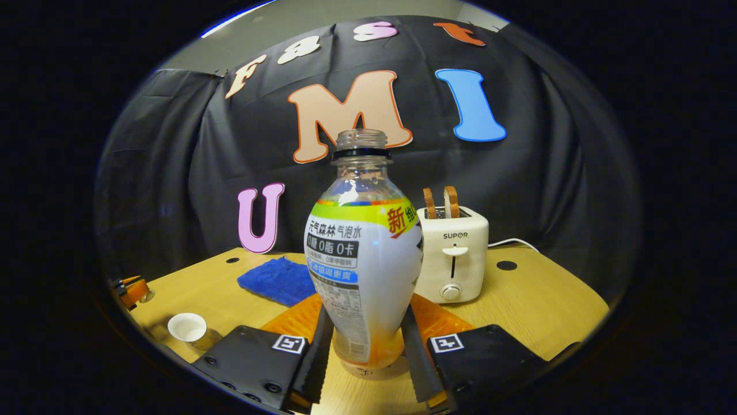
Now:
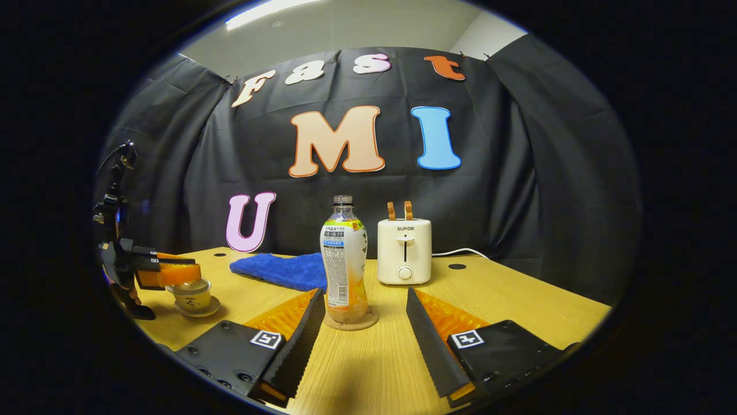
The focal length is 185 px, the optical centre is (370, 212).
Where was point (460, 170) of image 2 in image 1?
[507, 142]
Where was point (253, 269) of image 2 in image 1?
[259, 287]
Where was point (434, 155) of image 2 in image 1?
[473, 124]
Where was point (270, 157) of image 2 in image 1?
[272, 144]
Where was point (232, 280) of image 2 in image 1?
[241, 300]
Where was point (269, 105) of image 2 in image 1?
[263, 87]
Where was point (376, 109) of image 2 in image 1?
[392, 74]
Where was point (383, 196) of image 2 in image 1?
[414, 176]
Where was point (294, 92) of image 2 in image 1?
[289, 70]
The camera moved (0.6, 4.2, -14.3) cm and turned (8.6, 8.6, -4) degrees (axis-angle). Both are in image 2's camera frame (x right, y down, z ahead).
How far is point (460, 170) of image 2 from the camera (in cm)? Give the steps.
In image 1: (507, 142)
Lens distortion: too large to triangulate
Estimated depth ~ 63.3 cm
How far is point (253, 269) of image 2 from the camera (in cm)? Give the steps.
In image 1: (259, 287)
Lens distortion: too large to triangulate
Estimated depth ~ 40.1 cm
